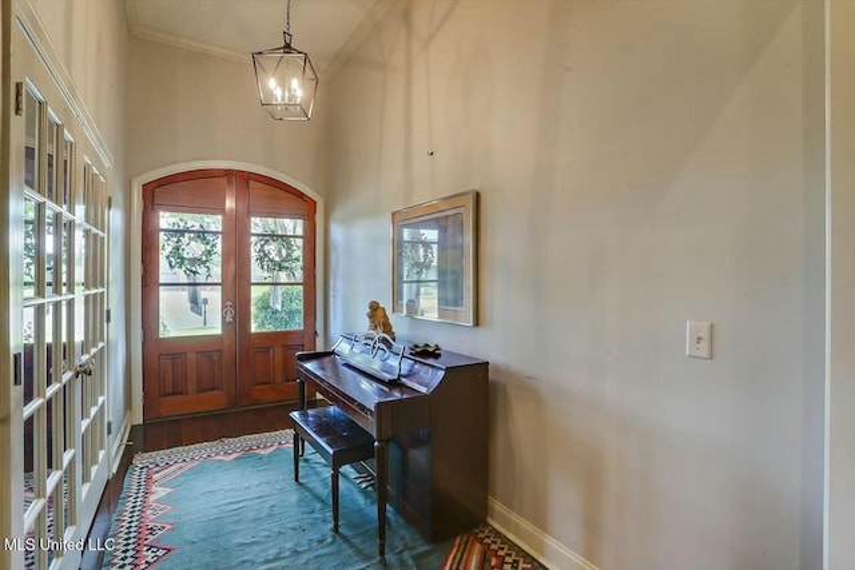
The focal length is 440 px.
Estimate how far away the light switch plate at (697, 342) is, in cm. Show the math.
Edges: (699, 321), (699, 358)
Actual size ~ 12.9 cm
Size in pixels = 358 - 321 = 37 px
Depth = focal length * actual size / size in pixels = 440 * 12.9 / 37 = 153.4 cm
